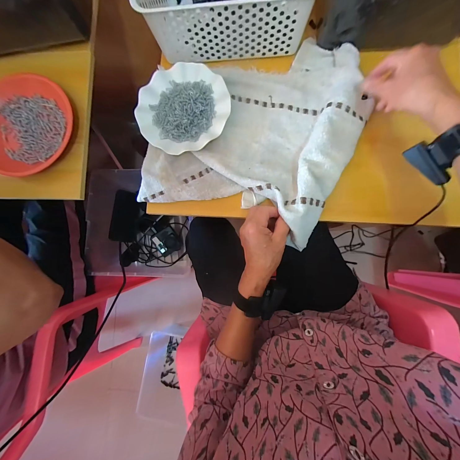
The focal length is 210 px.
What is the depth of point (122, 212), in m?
0.68
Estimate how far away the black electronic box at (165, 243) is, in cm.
65.1
